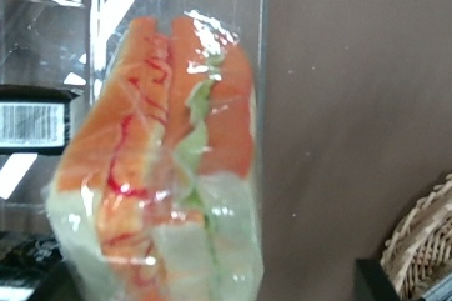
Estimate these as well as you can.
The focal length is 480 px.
Current distance from fingertips to the sandwich located at [166, 199]? No need to be exact. Answer: ~2 inches
